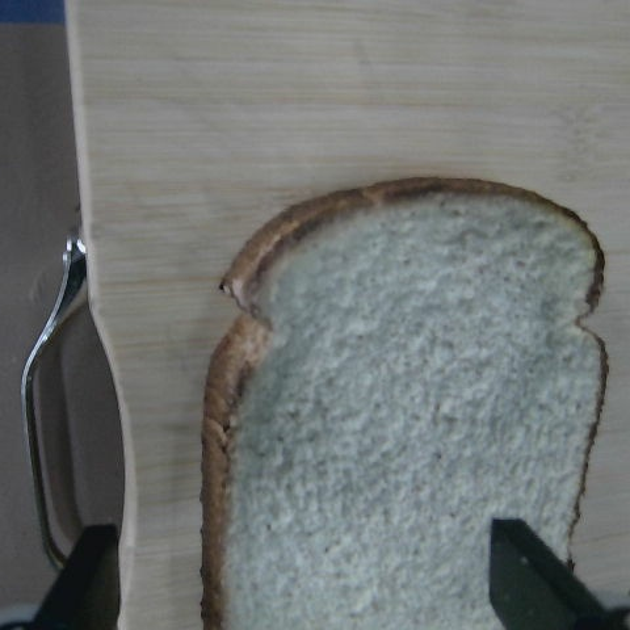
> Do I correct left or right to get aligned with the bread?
Going by the photo, right.
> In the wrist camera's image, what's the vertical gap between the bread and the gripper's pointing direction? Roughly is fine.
41 millimeters up relative to the gripper axis.
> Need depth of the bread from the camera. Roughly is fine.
Around 148 millimeters.
